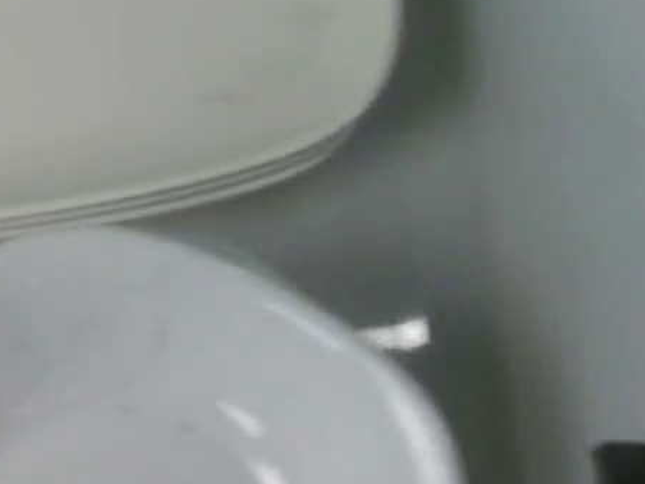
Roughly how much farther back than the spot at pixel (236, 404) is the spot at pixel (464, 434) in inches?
2.4 inches
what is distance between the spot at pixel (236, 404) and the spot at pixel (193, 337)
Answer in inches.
0.7 inches
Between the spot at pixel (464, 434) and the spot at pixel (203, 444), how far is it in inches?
3.4 inches
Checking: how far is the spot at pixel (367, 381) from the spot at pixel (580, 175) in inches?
3.0 inches
